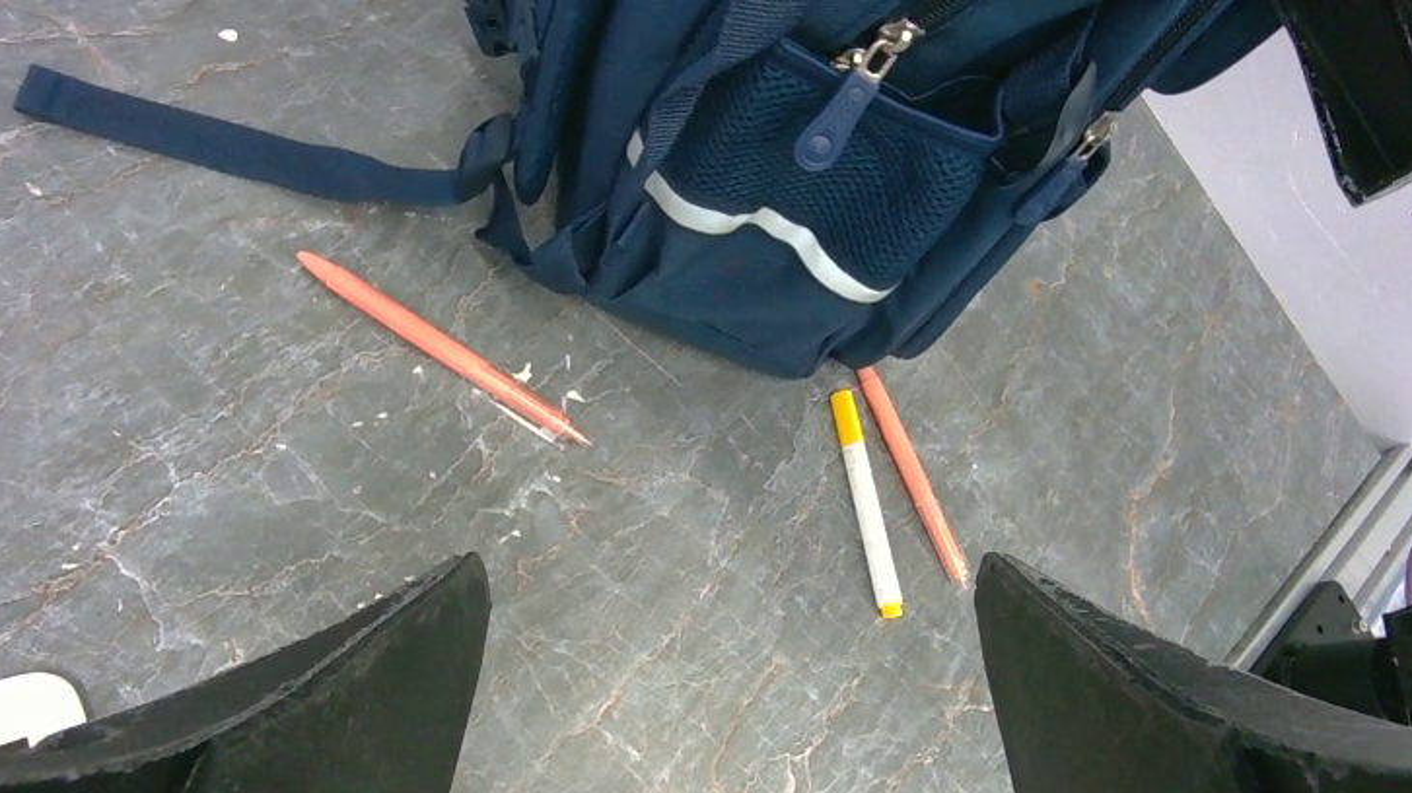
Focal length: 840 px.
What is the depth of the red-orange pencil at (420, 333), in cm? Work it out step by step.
Real span ≈ 14.7 cm
Edge pixels: (298, 253), (588, 443)
Apparent span = √((588 - 298)² + (443 - 253)²) = 347 px
Distance from the camera = focal length × real span / apparent span = 840 × 14.7 / 347 = 35.6 cm
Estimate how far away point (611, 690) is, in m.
0.36
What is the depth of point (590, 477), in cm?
38.8
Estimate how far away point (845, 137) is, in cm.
24.9
